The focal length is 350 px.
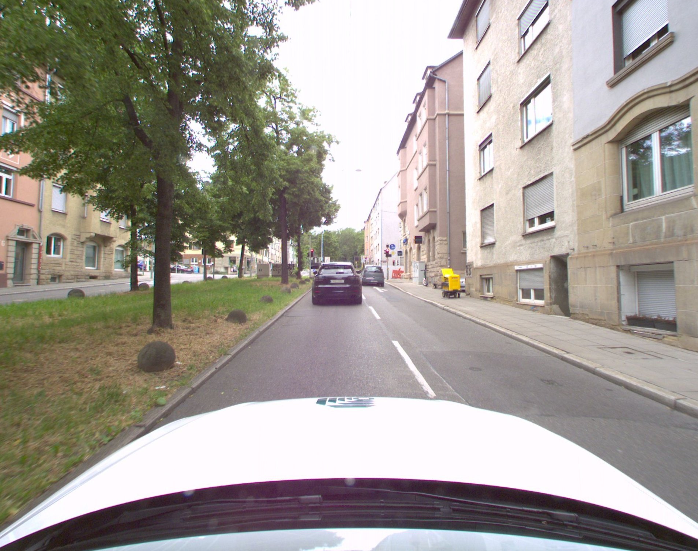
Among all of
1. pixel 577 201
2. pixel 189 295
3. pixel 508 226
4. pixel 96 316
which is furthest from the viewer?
pixel 508 226

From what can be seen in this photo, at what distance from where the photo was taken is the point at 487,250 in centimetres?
1590

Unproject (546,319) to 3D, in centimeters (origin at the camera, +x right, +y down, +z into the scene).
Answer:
(540, 117, 990)

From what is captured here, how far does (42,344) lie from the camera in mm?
5215

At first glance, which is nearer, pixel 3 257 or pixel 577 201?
pixel 577 201

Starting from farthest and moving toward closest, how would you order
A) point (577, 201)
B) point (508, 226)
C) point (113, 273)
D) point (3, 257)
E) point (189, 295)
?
point (113, 273) → point (3, 257) → point (508, 226) → point (189, 295) → point (577, 201)

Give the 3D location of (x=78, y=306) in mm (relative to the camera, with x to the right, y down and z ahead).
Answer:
(-7227, 818, 9327)

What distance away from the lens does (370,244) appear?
7963 centimetres

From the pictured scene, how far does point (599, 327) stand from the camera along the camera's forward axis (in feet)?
28.5

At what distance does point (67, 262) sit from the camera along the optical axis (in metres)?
23.5

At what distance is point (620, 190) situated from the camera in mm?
8595

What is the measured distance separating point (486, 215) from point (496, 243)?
188 centimetres

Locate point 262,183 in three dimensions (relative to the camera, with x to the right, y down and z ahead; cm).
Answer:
(-236, -248, 952)

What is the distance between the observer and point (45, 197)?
70.5 feet

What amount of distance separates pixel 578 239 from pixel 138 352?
10733 mm

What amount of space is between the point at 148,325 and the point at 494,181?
13.9 m

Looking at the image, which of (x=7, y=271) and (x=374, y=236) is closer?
(x=7, y=271)

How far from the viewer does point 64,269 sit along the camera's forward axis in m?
23.2

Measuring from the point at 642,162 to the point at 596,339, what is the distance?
4.34 metres

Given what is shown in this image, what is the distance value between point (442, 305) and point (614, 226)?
22.0ft

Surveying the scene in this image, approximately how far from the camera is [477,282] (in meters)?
16.8

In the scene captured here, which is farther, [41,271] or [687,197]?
[41,271]

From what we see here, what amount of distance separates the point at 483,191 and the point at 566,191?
6.16 metres
